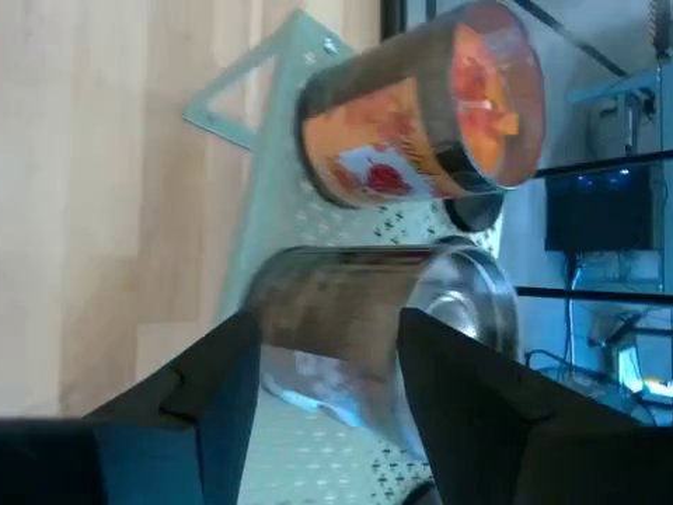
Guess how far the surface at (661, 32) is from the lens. 369.1 centimetres from the camera.
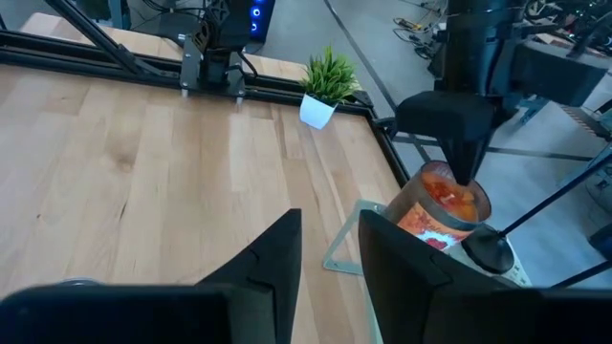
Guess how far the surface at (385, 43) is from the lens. 366.1 centimetres from the camera.
